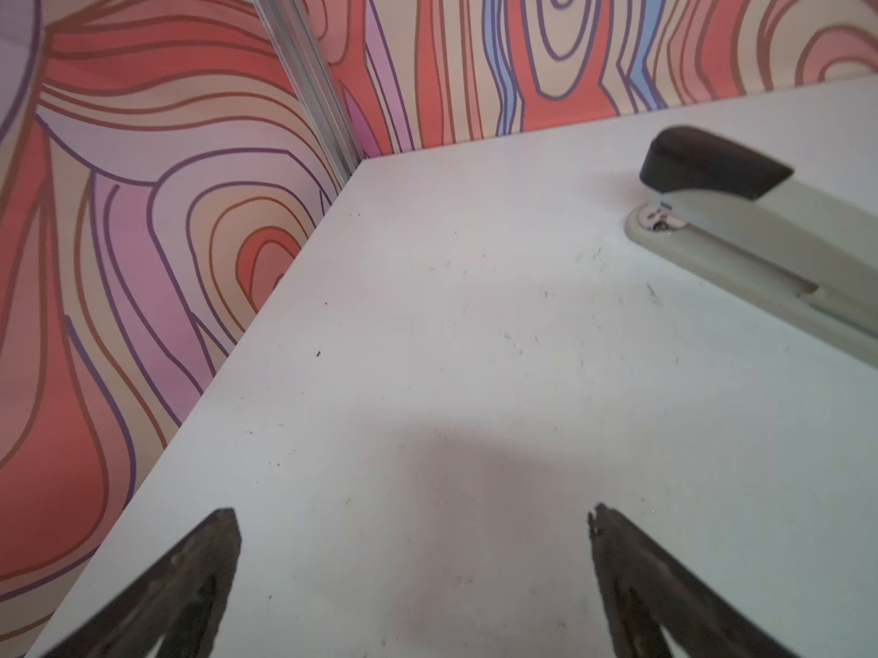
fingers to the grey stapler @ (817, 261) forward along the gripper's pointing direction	9 centimetres
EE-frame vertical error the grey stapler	Up by 4 centimetres
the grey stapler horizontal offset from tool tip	Right by 18 centimetres
